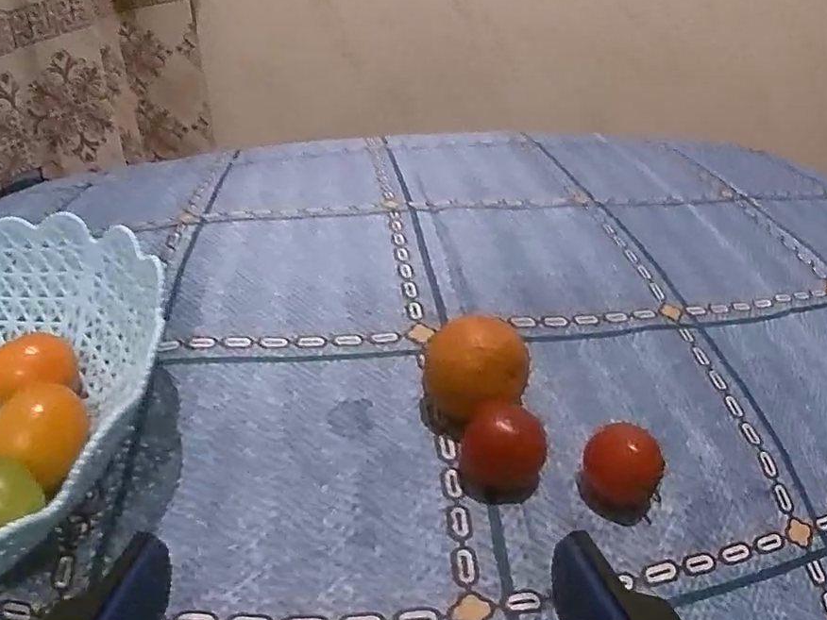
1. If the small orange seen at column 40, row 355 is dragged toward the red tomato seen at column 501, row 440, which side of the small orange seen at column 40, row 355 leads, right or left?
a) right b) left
a) right
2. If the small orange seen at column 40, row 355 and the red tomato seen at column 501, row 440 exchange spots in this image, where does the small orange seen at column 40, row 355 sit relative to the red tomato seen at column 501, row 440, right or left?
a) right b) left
a) right
